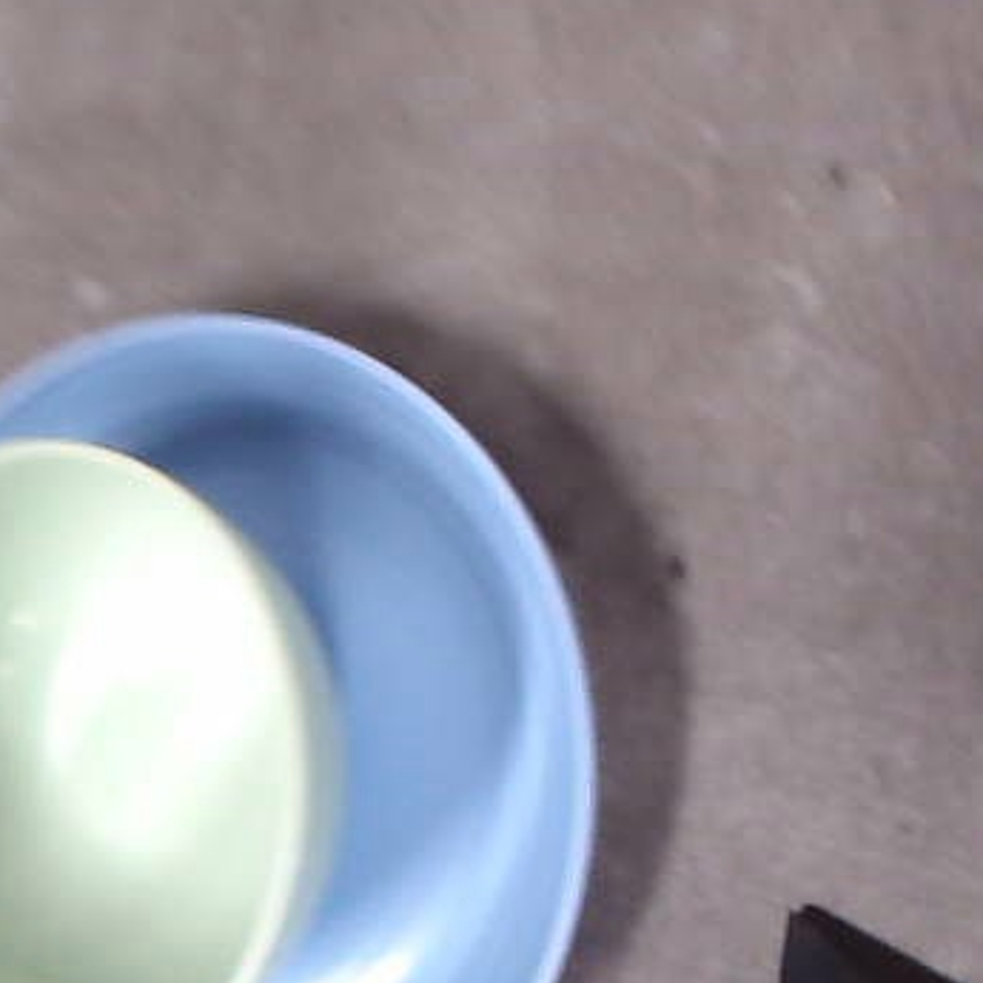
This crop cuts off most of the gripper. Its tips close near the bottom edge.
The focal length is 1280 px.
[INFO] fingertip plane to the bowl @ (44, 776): 183 millimetres
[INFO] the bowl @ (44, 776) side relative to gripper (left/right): Left
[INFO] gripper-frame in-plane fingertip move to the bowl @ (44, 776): 67 millimetres to the left / 75 millimetres down
